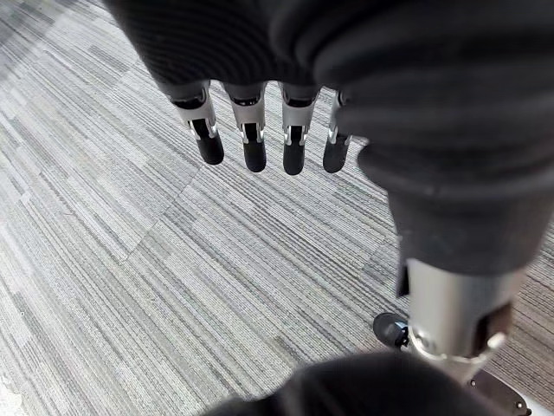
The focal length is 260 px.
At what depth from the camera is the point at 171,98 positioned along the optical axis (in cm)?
9.8

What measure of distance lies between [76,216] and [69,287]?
0.197 meters

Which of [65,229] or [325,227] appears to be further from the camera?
[65,229]

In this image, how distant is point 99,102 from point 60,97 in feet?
0.646

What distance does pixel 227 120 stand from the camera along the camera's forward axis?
0.716 metres

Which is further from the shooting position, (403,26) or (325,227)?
(325,227)

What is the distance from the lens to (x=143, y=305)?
2.042 ft

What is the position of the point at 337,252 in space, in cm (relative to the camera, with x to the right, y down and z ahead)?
(10.9, 7.7, 55.2)

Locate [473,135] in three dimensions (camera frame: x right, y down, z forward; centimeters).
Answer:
(3.1, -1.3, 4.4)

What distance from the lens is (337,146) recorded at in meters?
0.133

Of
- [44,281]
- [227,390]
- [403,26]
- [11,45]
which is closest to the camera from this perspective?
[403,26]

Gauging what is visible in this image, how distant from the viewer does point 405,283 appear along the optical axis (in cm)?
8.1

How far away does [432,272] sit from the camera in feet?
0.210

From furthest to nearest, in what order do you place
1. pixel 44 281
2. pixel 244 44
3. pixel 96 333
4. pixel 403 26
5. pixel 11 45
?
pixel 11 45 > pixel 44 281 > pixel 96 333 > pixel 244 44 > pixel 403 26

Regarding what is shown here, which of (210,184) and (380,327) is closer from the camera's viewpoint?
(380,327)

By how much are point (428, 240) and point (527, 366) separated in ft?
1.885

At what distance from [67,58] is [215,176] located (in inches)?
33.07

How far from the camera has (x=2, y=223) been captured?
2.669ft

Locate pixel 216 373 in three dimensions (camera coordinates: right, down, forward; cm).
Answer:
(-14.0, 32.3, 54.1)

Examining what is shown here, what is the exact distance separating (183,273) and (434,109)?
25.76 inches

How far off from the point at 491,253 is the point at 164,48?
0.284 ft

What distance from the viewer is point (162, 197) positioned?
696 mm

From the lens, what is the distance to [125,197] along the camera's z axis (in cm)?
72.4
